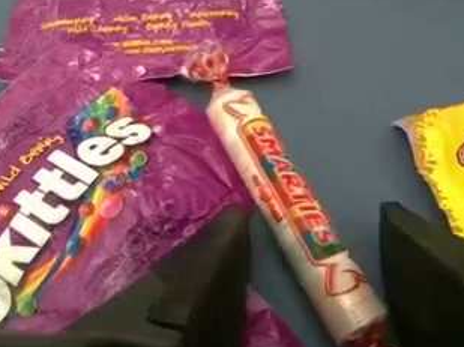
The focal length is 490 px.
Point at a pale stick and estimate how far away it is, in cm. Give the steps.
Position in the image: (289, 212)
Opposite edges: (276, 241), (325, 211)
Size in the image = sqrt((325 - 276)^2 + (241 - 211)^2) = 57 px
Real size: about 1.2 cm
Distance from the camera = focal length * real size / size in the image = 490 * 1.2 / 57 = 10.3 cm
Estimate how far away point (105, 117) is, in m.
0.123
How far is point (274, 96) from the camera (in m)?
0.130
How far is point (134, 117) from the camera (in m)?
0.123
